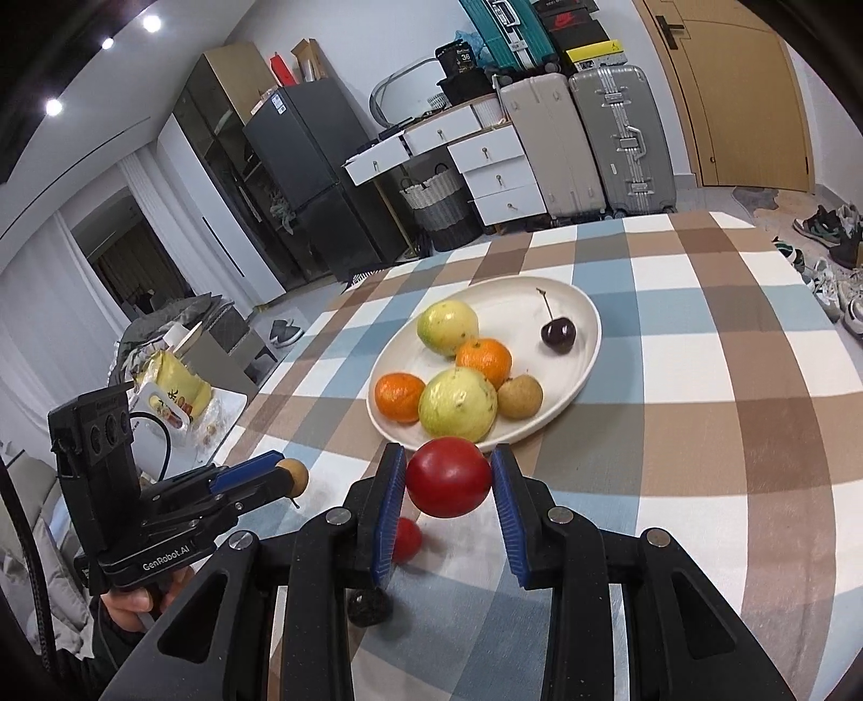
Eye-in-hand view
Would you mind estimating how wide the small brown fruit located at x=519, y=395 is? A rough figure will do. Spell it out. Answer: thirty-five millimetres
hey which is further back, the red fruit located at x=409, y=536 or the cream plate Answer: the cream plate
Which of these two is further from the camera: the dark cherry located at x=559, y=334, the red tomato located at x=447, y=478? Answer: the dark cherry
